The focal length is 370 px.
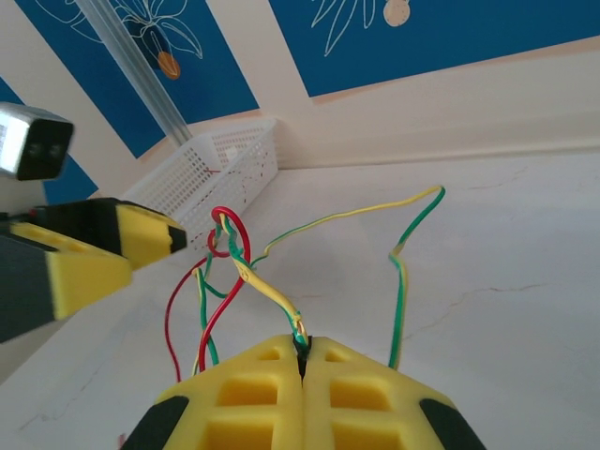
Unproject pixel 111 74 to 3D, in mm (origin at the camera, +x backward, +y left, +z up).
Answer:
(-775, 397, 319)

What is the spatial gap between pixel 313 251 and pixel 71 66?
2.020 ft

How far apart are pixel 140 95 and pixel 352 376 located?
89.1 cm

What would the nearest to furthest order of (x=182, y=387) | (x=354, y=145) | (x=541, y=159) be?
(x=182, y=387), (x=541, y=159), (x=354, y=145)

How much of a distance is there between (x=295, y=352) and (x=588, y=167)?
49.3cm

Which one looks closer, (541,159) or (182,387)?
(182,387)

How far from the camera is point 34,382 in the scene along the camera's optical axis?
1.829 ft

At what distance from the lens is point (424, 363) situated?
13.05 inches

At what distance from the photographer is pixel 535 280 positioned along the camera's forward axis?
0.35 m

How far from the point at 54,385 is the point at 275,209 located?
16.81 inches

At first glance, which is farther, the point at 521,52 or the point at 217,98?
the point at 217,98

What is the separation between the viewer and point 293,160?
0.78 m

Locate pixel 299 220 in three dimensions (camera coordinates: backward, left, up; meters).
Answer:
(-0.594, -0.002, 0.007)

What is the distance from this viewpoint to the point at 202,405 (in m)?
0.06

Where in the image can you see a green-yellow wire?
(267, 289)

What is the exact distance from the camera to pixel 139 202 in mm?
744

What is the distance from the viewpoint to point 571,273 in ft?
1.11

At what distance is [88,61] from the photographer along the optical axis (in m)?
0.74
